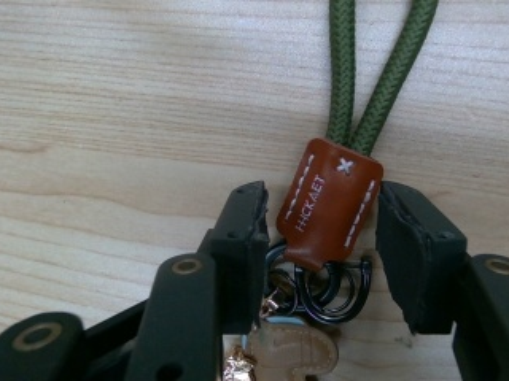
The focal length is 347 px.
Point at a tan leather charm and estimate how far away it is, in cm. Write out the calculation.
Location: (293, 354)
Opposite edges: (245, 349), (336, 349)
Span in the image = 336 - 245 = 91 px
Actual span ≈ 3.2 cm
Distance from the camera = focal length × actual span / span in the image = 347 × 3.2 / 91 = 12.2 cm
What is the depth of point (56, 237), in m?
0.127
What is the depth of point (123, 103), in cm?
11.5
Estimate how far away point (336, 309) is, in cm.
11.9
